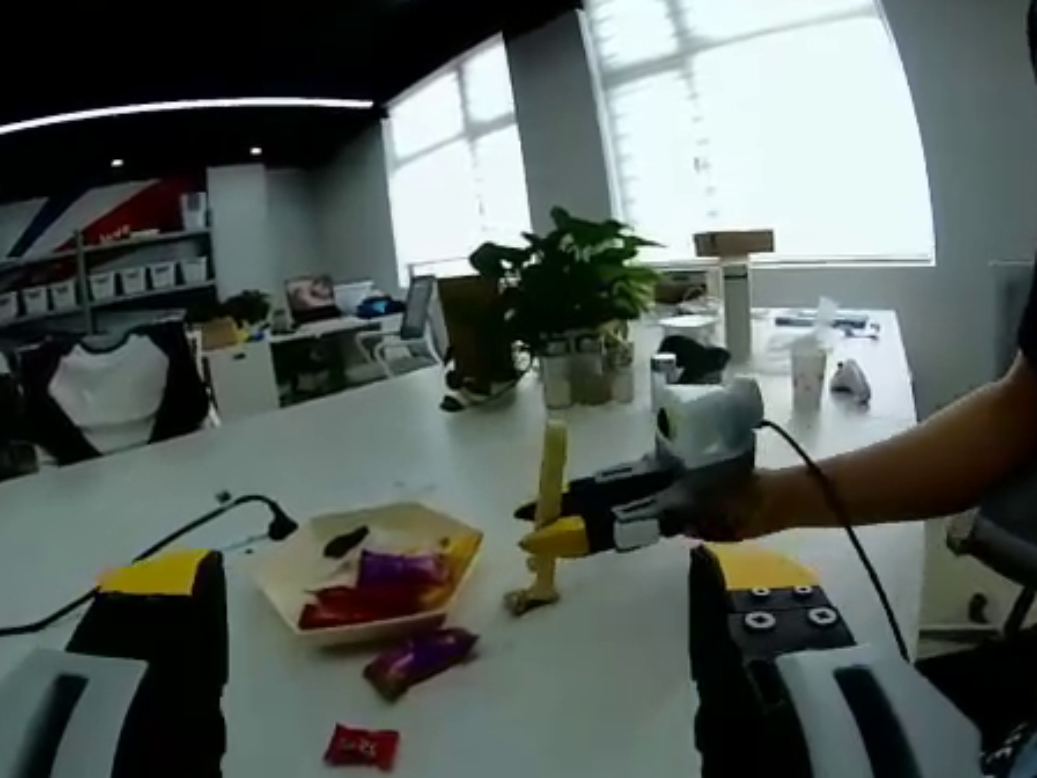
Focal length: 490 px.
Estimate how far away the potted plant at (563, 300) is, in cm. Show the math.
Actual span ≈ 30.1 cm
Edge pixels: (524, 341), (630, 231)
Span in the image = √((630 - 524)² + (341 - 231)²) = 153 px
Depth = focal length × actual span / span in the image = 490 × 30.1 / 153 = 96.4 cm
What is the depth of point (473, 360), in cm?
111.8
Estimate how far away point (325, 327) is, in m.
3.010
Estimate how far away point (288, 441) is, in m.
0.848
